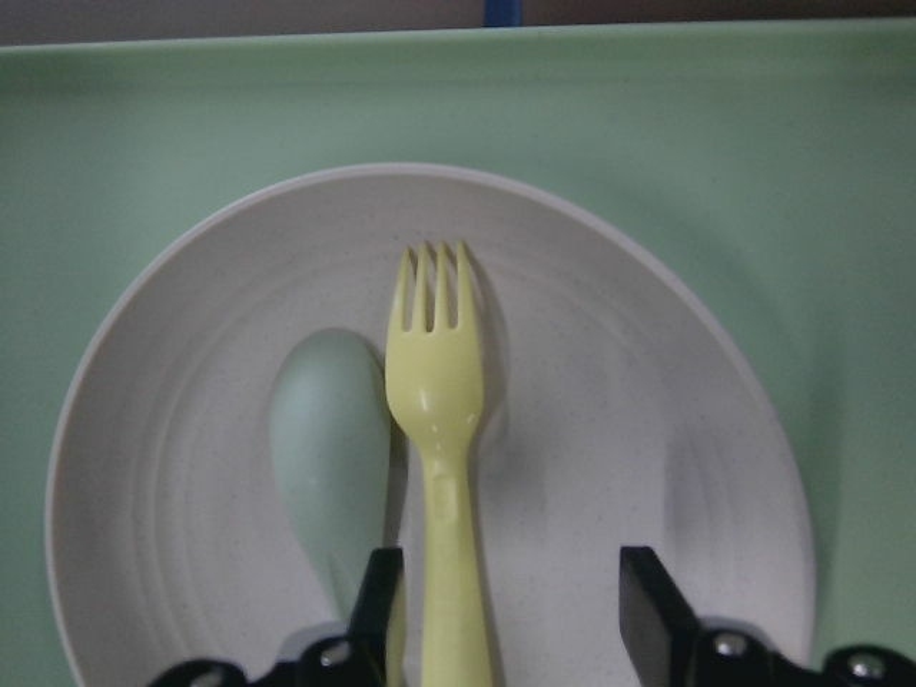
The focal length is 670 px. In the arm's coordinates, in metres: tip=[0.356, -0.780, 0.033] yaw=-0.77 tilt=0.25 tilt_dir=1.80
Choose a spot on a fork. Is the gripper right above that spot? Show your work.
Fork: pixel (437, 431)
Spot straight below the gripper: (523, 556)
Offset right in the image ≈ -0.019 m
Offset up in the image ≈ 0.036 m
Image right, in the arm's axes = (cos(yaw), sin(yaw)) = (cos(-0.77), sin(-0.77)) = (0.718, -0.696)
Image up, in the arm's axes = (-sin(yaw), cos(yaw)) = (0.696, 0.718)
Move = offset right * image right + offset up * image up = -0.019 * (0.718, -0.696) + 0.036 * (0.696, 0.718) = (0.011, 0.039) m
New position = tip + move = (0.356, -0.780) + (0.011, 0.039) = (0.367, -0.741) m
Length of the move = sqrt(0.011^2 + 0.039^2) = 0.041 m
Lined up (within 0.02 m)? 0.041 >= 0.02, so no
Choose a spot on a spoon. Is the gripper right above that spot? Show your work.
Spoon: pixel (331, 458)
Spot straight below the gripper: (523, 556)
Offset right in the image ≈ -0.050 m
Offset up in the image ≈ 0.028 m
Image right, in the arm's axes = (cos(yaw), sin(yaw)) = (cos(-0.77), sin(-0.77)) = (0.718, -0.696)
Image up, in the arm's axes = (-sin(yaw), cos(yaw)) = (0.696, 0.718)
Move = offset right * image right + offset up * image up = -0.050 * (0.718, -0.696) + 0.028 * (0.696, 0.718) = (-0.016, 0.055) m
New position = tip + move = (0.356, -0.780) + (-0.016, 0.055) = (0.340, -0.725) m
Length of the move = sqrt((-0.016)^2 + 0.055^2) = 0.057 m
Lined up (within 0.02 m)? 0.057 >= 0.02, so no
